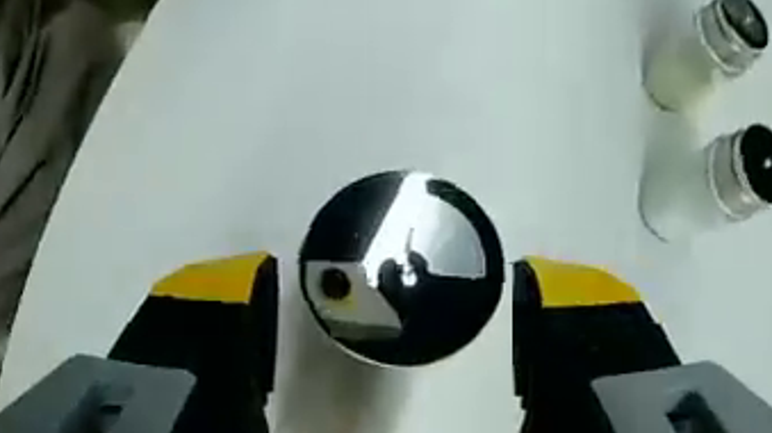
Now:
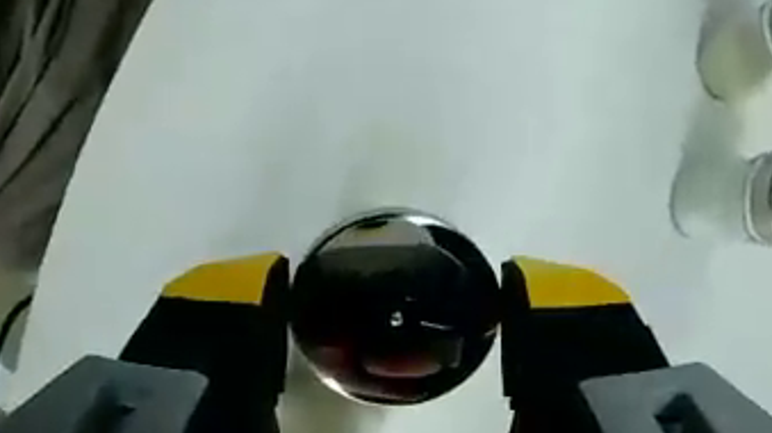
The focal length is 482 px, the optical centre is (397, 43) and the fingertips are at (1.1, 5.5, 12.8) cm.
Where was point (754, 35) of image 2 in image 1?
[693, 45]
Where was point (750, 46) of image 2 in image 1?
[692, 58]
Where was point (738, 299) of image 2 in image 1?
[726, 286]
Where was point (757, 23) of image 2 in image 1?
[693, 34]
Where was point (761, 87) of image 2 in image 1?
[708, 90]
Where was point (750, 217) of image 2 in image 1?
[718, 195]
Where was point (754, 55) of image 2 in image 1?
[697, 64]
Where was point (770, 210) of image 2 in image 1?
[736, 182]
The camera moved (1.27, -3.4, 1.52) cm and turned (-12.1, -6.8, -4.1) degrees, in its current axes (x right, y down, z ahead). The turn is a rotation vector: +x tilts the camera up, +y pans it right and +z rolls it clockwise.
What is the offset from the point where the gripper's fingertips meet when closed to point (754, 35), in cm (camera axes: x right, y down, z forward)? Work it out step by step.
Same point in image 1: (693, 45)
Lens distortion: noticeable, but triangulation still works here
With the camera's turn undone = (693, 45) rotated by (12.1, 6.8, 4.1) degrees = (788, -37)
Disparity in y = -37 - 35 = -72 px
Pixels from centre = -37 - 43 = -80 px
Depth = (focal length * move down - pixels from centre * move ahead) / disparity = (482 * (-3.4) - (-80) * 1.52) / (-72) = (-1638.8 - (-121.6)) / (-72) = -1517.2 / (-72) = 21.1 cm
Right of the camera: about 19.6 cm
Down from the camera: about -0.4 cm
Offset = (right, down, depth) - fingertips = (19.6, -0.4, 21.1) - (1.1, 5.5, 12.8) = (18.5, -5.9, 8.3) cm
Between the fingers? no
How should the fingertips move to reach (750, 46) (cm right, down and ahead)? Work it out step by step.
Same point in image 1: (692, 58)
Lens distortion: noticeable, but triangulation still works here
With the camera's turn undone = (692, 58) rotated by (12.1, 6.8, 4.1) degrees = (783, -22)
Disparity in y = -22 - 46 = -68 px
Pixels from centre = -22 - 43 = -65 px
Depth = (focal length * move down - pixels from centre * move ahead) / disparity = (482 * (-3.4) - (-65) * 1.52) / (-68) = (-1638.8 - (-98.8)) / (-68) = -1540 / (-68) = 22.6 cm
Right of the camera: about 20.6 cm
Down from the camera: about 0.2 cm
Offset = (right, down, depth) - fingertips = (20.6, 0.2, 22.6) - (1.1, 5.5, 12.8) = (19.5, -5.3, 9.8) cm
Between the fingers? no
